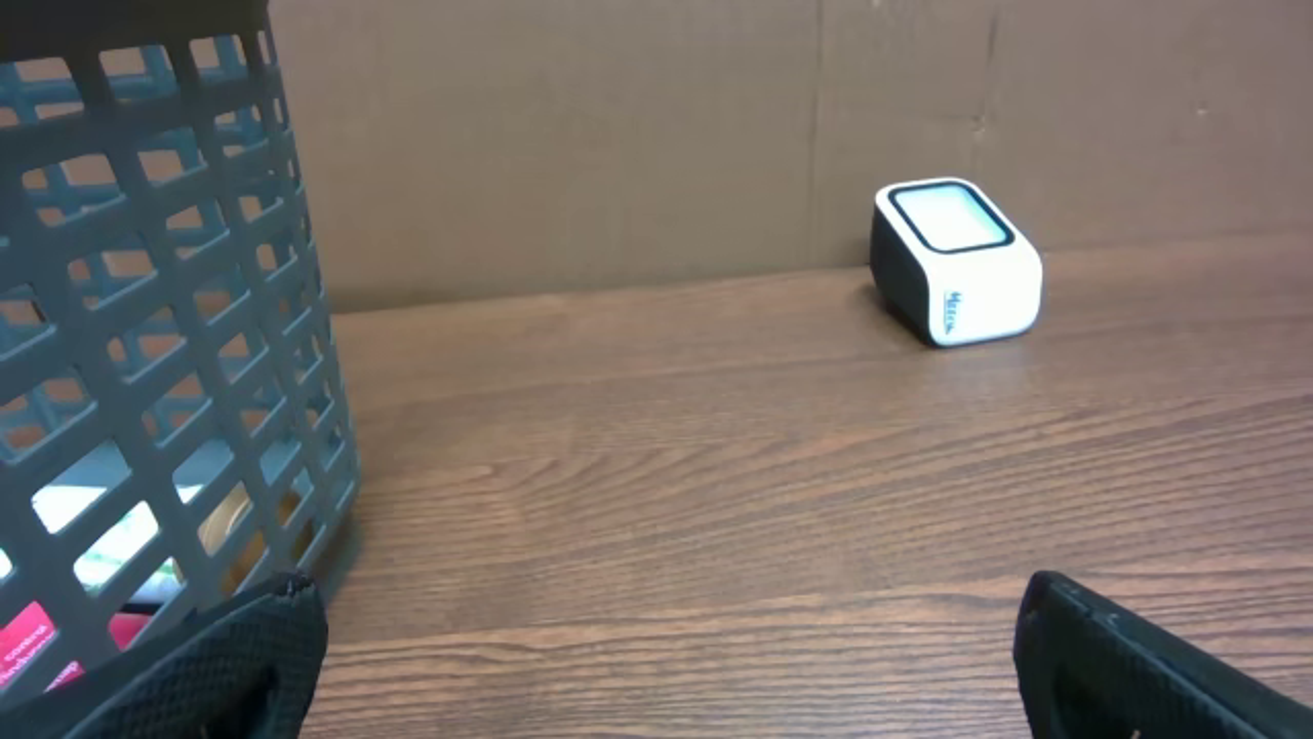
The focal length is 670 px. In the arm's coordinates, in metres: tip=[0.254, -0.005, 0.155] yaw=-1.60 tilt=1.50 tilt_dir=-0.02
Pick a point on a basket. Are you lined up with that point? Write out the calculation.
Basket: at (179, 462)
Spot straight below the gripper: below the picture
Error right in the picture ≈ -0.151 m
Error up in the picture ≈ 0.097 m
Picture right, in the arm's axes = (cos(yaw), sin(yaw)) = (cos(-1.60), sin(-1.60)) = (-0.029, -1.000)
Picture up, in the arm's axes = (-sin(yaw), cos(yaw)) = (1.000, -0.029)
Move = error right × picture right + error up × picture up = -0.151 × (-0.029, -1.000) + 0.097 × (1.000, -0.029) = (0.101, 0.148) m
Goal = tip + move = (0.254, -0.005) + (0.101, 0.148) = (0.355, 0.143) m
Distance to move = √(0.101² + 0.148²) = 0.179 m
Lined up (within 0.02 m)? 0.179 ≥ 0.02, so no
